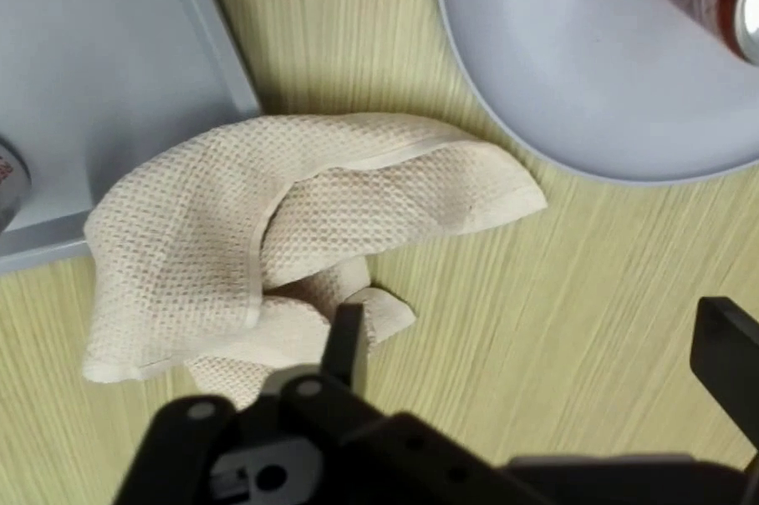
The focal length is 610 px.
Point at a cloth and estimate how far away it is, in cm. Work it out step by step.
Pixel: (236, 230)
Edge pixels: (89, 333), (488, 143)
Span in pixels = sqrt((488 - 89)^2 + (333 - 143)^2) = 442 px
True span ≈ 24.1 cm
Depth = focal length * true span / span in pixels = 610 * 24.1 / 442 = 33.3 cm
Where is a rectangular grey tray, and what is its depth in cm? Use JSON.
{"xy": [65, 55], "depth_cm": 30.5}
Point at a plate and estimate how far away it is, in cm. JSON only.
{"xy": [612, 86], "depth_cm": 33.0}
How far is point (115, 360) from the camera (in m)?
0.337
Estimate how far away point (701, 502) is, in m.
0.085
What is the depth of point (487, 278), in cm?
41.5
